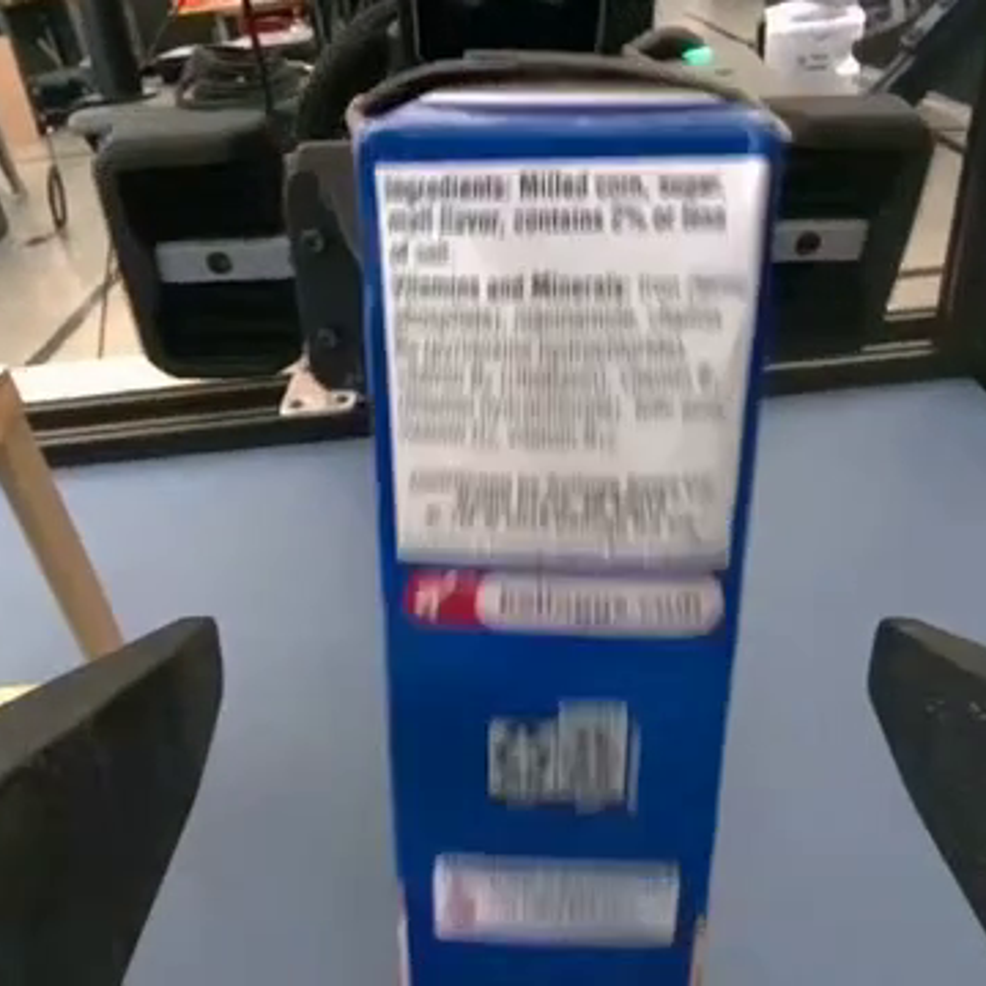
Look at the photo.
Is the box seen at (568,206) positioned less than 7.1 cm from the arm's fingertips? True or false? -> True
